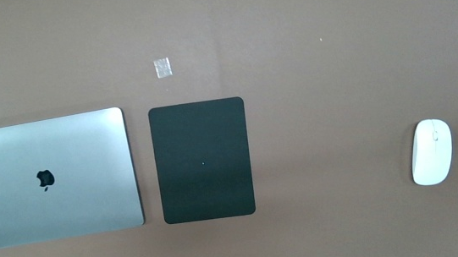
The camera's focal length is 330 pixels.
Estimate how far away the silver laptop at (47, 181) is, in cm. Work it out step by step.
True size ≈ 20.8 cm
Opposite edges: (37, 122), (58, 237)
Size in pixels = √((58 − 37)² + (237 − 122)²) = 117 px
Distance from the camera = focal length × true size ÷ size in pixels = 330 × 20.8 ÷ 117 = 58.7 cm
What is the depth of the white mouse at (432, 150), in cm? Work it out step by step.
True size ≈ 11.4 cm
Opposite edges: (432, 119), (432, 184)
Size in pixels = 184 − 119 = 65 px
Distance from the camera = focal length × true size ÷ size in pixels = 330 × 11.4 ÷ 65 = 57.9 cm
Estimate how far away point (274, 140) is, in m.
0.56
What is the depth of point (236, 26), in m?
0.54
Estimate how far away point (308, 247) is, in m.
0.59
